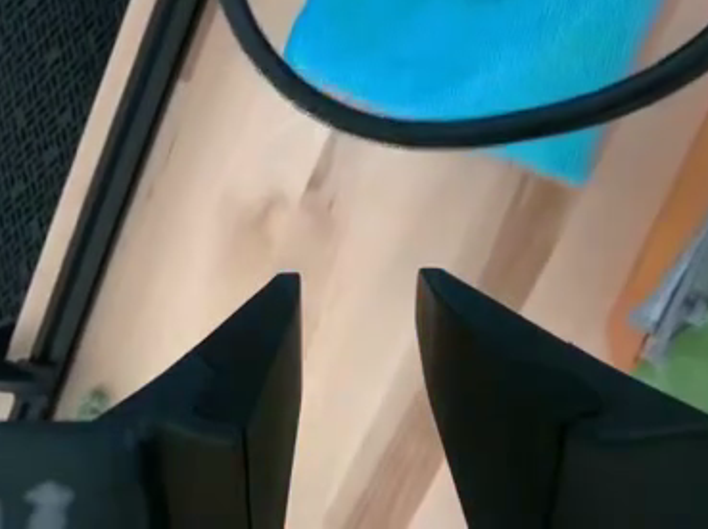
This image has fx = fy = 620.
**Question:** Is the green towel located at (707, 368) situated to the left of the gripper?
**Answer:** No

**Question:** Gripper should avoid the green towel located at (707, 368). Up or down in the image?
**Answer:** Up

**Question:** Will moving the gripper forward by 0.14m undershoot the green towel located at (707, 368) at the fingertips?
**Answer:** No

